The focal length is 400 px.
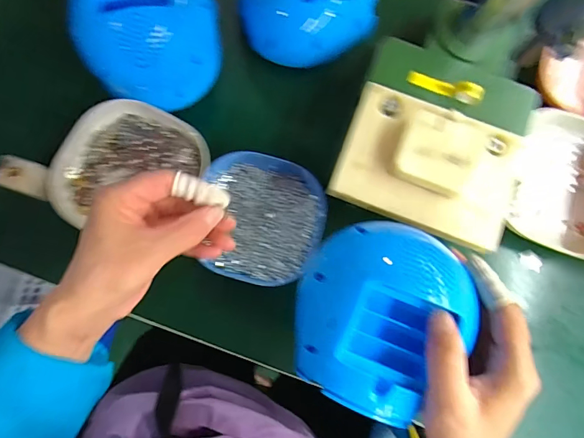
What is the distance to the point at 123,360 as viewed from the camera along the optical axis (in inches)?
23.31

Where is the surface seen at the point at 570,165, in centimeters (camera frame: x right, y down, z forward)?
(30.2, -5.8, 46.6)

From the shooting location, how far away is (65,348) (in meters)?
0.271

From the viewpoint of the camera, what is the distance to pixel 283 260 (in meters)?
0.414

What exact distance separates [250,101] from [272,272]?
19.8 centimetres

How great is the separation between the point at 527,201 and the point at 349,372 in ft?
1.105

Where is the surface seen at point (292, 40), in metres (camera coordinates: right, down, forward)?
(-0.001, -0.191, 0.432)

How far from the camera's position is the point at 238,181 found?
0.423 meters

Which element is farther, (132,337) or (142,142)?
(132,337)

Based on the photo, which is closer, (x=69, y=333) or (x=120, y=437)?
(x=69, y=333)

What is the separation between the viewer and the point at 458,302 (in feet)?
0.974

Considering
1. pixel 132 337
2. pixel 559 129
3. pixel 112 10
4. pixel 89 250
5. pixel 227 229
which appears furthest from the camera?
pixel 132 337

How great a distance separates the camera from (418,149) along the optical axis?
351 mm

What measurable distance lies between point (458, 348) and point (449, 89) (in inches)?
9.76

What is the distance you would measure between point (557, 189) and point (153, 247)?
0.439m

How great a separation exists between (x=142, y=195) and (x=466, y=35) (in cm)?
35.1

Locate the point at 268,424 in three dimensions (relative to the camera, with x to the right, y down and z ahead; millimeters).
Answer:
(-24, 208, 407)

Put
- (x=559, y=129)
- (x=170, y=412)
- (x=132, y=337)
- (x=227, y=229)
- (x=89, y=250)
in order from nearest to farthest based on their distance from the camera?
(x=89, y=250)
(x=227, y=229)
(x=170, y=412)
(x=559, y=129)
(x=132, y=337)

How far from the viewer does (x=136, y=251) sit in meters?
0.265

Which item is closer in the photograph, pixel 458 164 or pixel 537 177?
pixel 458 164

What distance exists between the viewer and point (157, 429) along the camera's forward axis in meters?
0.386

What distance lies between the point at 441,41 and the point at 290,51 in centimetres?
15.2

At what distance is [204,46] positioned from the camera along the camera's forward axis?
41.1cm
